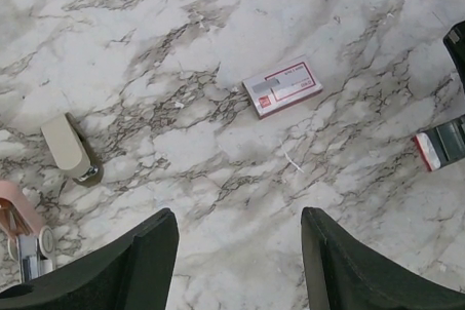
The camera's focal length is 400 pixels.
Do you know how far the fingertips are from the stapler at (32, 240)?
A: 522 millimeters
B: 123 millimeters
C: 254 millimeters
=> C
